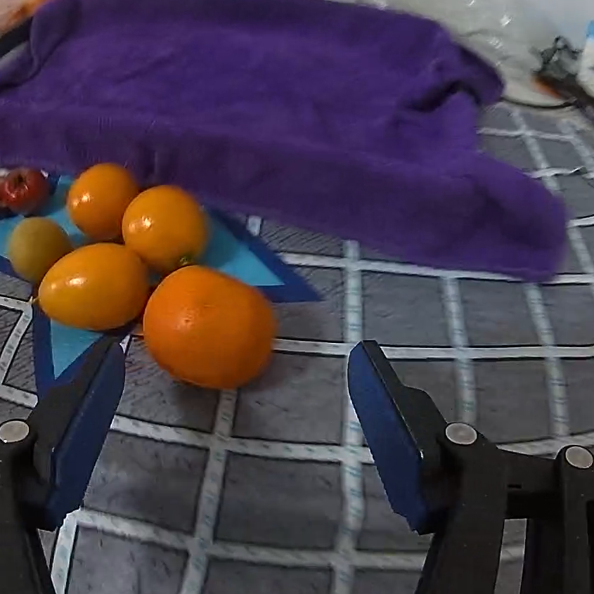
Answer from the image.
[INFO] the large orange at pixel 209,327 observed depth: 12.5 cm
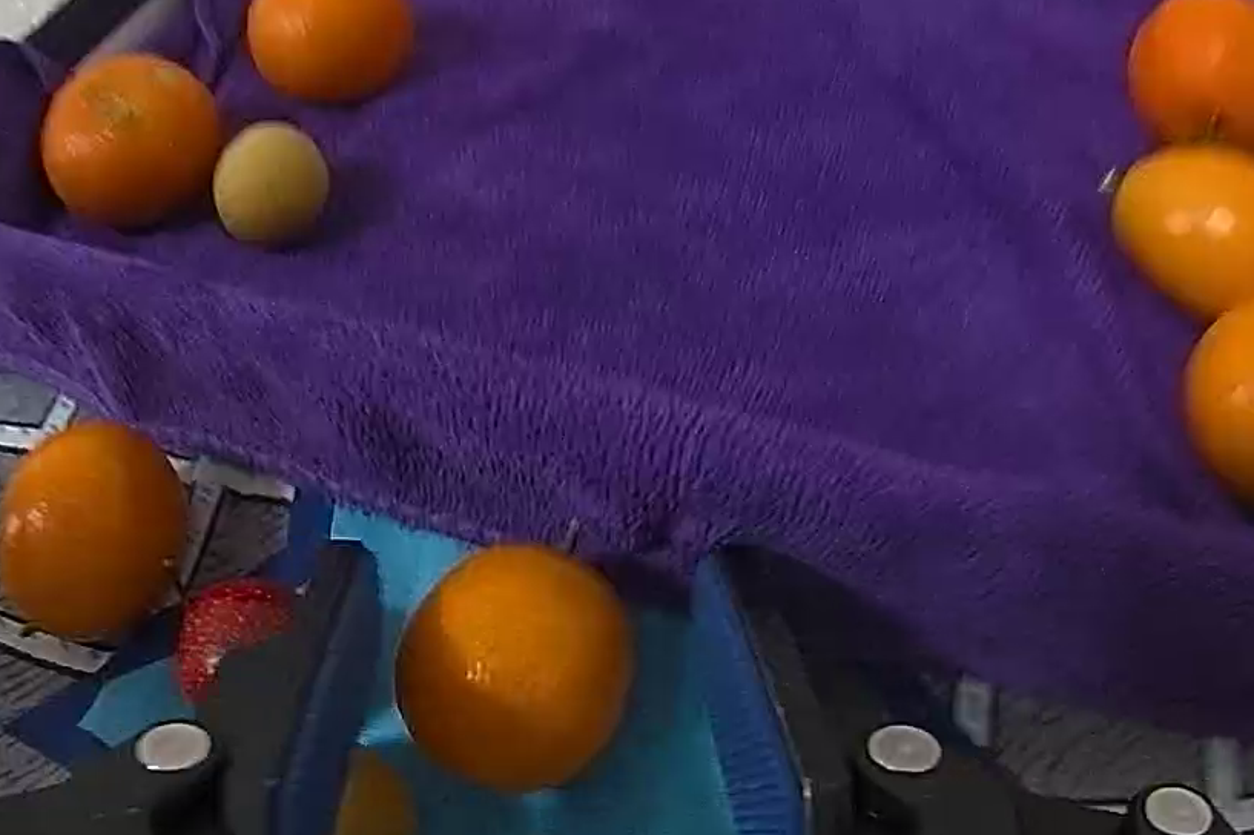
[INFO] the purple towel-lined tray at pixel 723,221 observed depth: 17.7 cm
